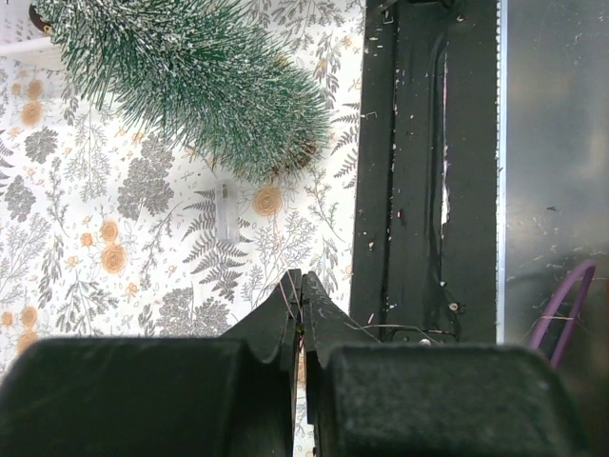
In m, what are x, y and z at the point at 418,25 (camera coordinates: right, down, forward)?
(0.144, -0.264, 0.470)

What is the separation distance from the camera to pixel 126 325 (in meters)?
0.504

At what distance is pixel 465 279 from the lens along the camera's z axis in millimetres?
419

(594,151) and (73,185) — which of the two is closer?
(594,151)

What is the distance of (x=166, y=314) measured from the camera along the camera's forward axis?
493 mm

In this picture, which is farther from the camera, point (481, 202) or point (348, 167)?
point (348, 167)

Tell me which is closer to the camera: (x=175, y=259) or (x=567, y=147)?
(x=567, y=147)

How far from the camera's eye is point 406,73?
46.6 cm

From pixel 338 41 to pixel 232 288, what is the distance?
1.162ft

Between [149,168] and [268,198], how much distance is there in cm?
18.5

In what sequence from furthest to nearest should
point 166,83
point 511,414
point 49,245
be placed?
point 49,245, point 166,83, point 511,414

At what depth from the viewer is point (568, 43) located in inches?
16.86

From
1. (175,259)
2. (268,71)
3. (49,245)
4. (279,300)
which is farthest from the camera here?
(49,245)

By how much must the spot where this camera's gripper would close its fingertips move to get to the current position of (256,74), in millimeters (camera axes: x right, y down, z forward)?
(-35, -138, 130)

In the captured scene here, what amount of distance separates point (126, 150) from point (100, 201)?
8.3 centimetres

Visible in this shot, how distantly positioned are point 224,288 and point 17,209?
0.367m

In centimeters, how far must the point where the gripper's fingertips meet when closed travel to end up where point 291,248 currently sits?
32.0

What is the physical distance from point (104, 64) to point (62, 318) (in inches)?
17.66

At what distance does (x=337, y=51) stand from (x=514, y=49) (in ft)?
0.706

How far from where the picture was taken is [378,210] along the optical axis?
45.9 cm

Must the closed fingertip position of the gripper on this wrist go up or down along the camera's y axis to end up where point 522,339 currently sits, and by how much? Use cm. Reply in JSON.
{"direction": "down", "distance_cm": 9.7}

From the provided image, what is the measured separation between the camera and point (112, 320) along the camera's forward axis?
0.509 meters

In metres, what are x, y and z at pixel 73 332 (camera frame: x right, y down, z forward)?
(-0.328, 0.142, 0.519)

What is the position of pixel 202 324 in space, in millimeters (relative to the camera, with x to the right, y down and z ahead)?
(-135, 120, 481)

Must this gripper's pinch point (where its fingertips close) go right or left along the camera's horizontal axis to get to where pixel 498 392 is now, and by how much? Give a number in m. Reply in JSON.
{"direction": "right", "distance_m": 0.018}

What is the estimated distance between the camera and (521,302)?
1.326ft

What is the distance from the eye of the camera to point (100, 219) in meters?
0.534
